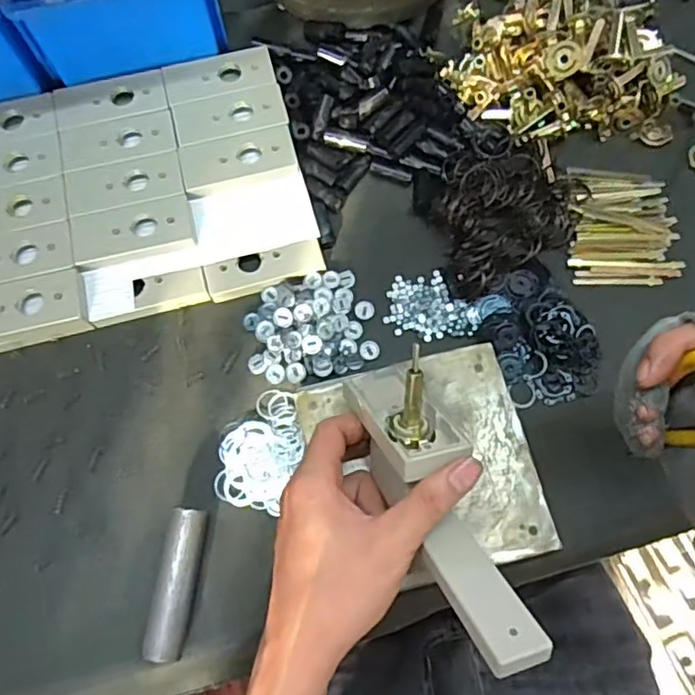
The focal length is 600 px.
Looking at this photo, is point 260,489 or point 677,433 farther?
point 260,489

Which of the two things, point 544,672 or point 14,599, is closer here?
point 14,599

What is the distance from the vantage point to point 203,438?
444mm

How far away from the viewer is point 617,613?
52.2 centimetres

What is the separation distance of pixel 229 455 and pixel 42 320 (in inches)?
7.07

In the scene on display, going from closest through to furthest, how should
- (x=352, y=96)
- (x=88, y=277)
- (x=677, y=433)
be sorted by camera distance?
(x=677, y=433) < (x=88, y=277) < (x=352, y=96)

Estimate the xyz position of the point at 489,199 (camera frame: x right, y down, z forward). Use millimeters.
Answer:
(115, -119, 488)

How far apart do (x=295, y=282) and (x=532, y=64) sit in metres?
0.271

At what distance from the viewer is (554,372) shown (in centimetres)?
44.9

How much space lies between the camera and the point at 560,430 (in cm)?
44.2

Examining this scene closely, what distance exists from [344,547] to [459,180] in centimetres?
31.0

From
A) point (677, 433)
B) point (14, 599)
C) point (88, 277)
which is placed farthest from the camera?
point (88, 277)

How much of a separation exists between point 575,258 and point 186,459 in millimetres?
338

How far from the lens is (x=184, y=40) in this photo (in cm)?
51.2

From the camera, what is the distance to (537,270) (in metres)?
0.480

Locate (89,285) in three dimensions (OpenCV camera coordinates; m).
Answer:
(-0.200, -0.048, 0.467)

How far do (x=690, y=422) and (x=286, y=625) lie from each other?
24.5 cm

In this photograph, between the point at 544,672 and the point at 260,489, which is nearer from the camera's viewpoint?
the point at 260,489

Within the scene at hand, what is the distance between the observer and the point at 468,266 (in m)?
0.477

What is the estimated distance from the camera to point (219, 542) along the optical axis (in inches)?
16.53

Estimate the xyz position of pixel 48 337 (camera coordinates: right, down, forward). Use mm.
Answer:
(-231, -8, 466)

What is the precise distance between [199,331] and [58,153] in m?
0.193

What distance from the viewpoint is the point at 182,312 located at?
47.6 cm
